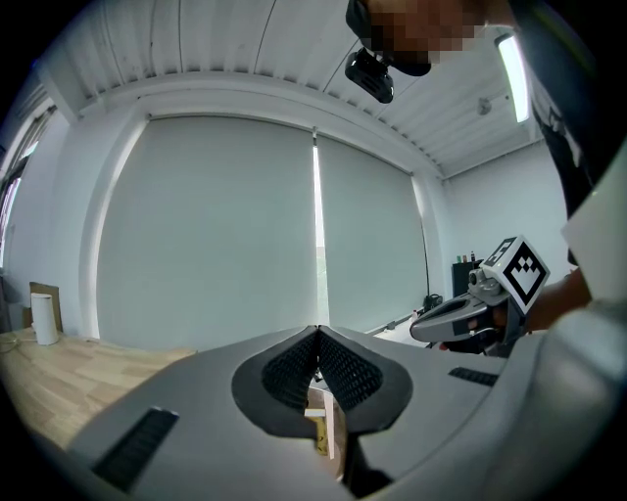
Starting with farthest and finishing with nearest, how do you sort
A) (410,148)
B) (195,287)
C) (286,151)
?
1. (410,148)
2. (286,151)
3. (195,287)

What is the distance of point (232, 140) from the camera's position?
0.980 metres

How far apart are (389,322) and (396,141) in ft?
7.359

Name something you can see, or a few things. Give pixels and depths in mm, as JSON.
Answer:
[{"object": "blinds", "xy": [216, 225], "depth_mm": 894}]

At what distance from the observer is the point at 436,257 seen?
1.758 metres

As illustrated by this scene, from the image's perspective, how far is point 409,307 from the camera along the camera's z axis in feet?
5.209

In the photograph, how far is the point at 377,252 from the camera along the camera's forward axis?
144.1 centimetres

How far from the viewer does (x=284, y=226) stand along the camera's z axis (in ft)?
3.648

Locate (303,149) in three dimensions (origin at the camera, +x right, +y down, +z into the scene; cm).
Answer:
(-13.6, -101.7, 126.4)

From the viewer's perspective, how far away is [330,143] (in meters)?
1.386

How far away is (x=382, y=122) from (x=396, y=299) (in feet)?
7.275

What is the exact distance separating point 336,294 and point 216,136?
171.7 centimetres

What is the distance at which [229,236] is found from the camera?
93.1 centimetres

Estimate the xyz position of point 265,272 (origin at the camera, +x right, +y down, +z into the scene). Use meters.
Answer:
(-0.367, 0.144, 1.018)

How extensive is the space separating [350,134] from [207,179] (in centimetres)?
155.5

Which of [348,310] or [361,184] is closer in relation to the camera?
[348,310]

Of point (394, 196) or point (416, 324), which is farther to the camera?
point (394, 196)

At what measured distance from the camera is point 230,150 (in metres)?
0.971
